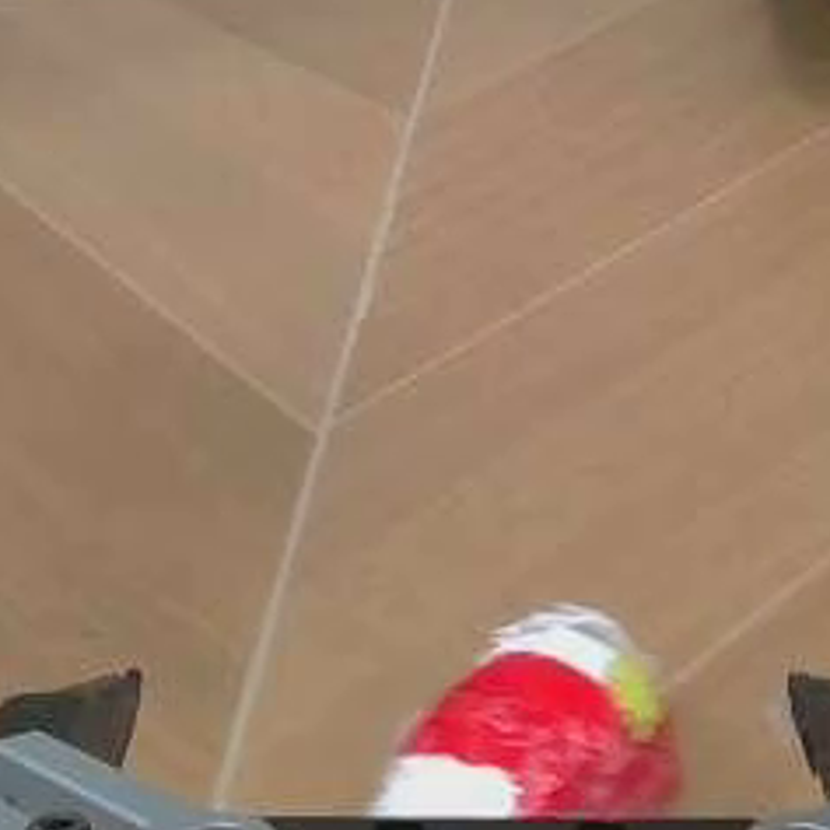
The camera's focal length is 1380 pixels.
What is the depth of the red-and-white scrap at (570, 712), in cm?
26.5
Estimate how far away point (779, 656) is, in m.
0.322
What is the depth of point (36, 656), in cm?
36.1
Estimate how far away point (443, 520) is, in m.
0.377
